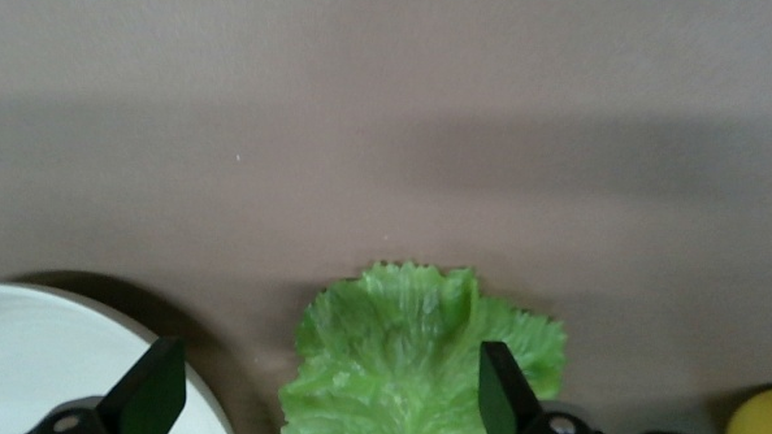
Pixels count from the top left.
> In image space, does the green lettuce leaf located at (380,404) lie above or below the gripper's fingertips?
below
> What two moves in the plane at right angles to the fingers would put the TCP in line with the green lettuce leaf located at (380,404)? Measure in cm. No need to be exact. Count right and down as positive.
2, 4
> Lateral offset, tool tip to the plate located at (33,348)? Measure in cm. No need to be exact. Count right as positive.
-14
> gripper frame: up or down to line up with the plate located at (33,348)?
down
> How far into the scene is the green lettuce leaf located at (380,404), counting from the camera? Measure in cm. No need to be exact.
20
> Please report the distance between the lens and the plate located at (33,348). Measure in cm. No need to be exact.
23
